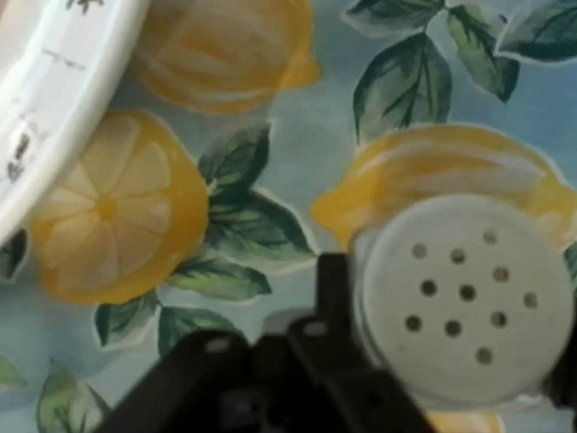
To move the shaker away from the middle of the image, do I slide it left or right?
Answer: Right.
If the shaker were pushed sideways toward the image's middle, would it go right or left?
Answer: Left.
